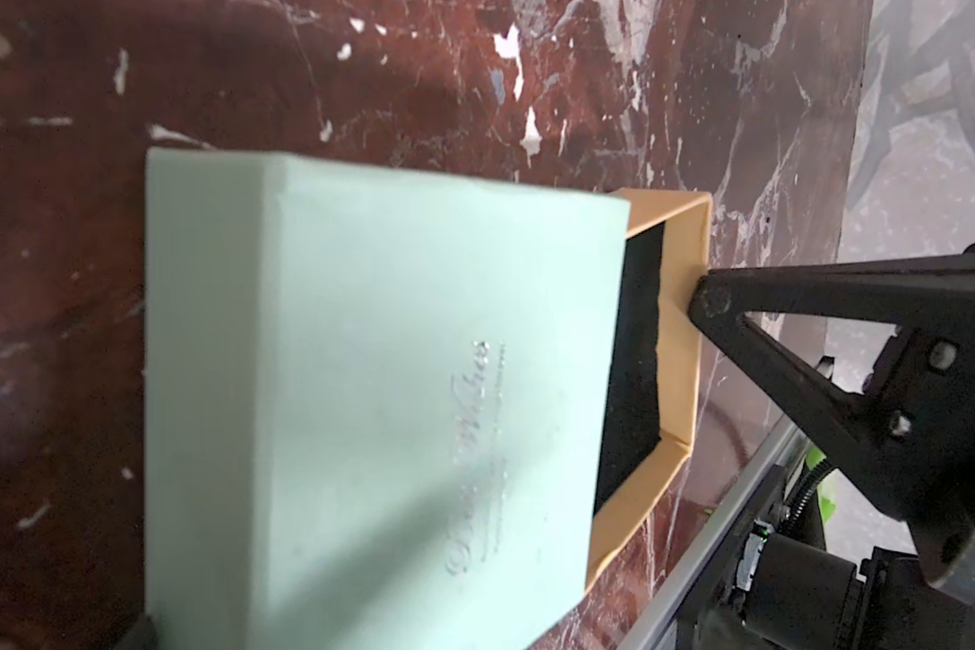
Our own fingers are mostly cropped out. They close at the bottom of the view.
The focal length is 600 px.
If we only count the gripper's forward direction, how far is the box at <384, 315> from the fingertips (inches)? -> 0.5
